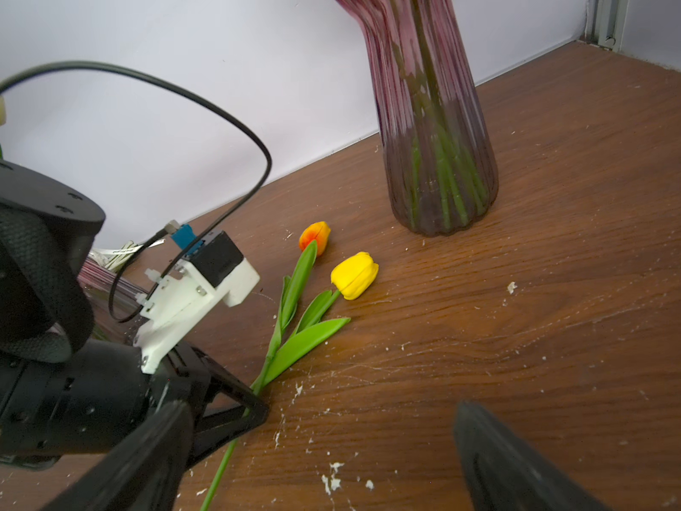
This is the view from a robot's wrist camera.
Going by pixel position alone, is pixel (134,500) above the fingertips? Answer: No.
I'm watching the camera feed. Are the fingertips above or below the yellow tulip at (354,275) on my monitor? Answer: Below.
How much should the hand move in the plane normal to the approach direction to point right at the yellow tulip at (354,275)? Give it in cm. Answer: Right: 4.1 centimetres, down: 4.7 centimetres.
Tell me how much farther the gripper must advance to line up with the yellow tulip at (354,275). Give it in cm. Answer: 17.2 centimetres.
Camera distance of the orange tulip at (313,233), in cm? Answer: 35.9 centimetres.
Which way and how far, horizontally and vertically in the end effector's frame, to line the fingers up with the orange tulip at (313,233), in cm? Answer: Right: 0.4 centimetres, down: 4.9 centimetres.
